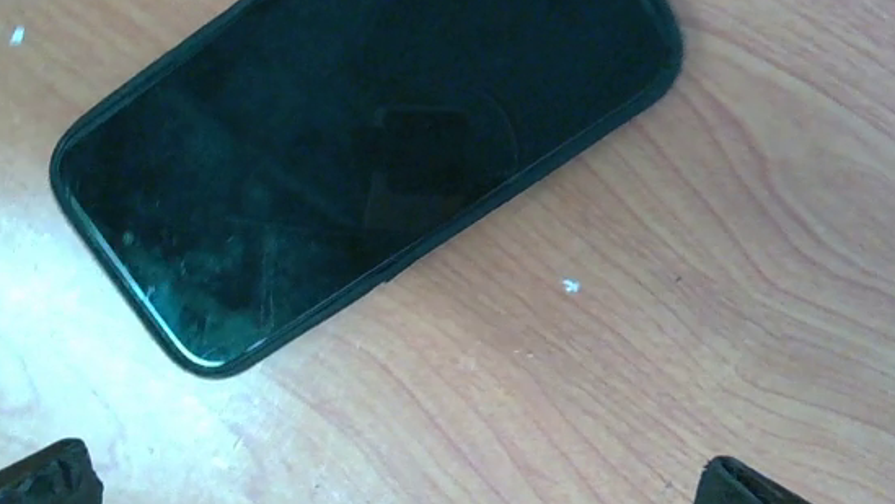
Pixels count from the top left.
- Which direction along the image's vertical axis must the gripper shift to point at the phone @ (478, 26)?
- up
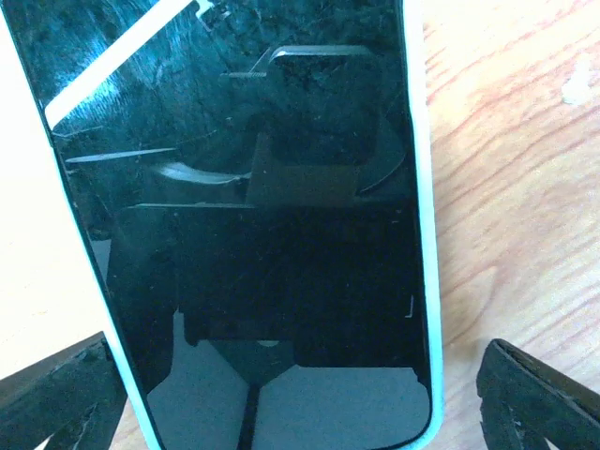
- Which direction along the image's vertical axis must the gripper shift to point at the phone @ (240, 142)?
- up
